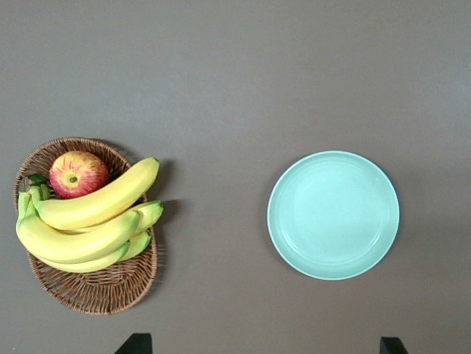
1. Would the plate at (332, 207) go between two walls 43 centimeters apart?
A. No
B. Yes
B.
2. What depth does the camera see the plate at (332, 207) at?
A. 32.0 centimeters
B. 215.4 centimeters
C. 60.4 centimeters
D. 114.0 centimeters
C.
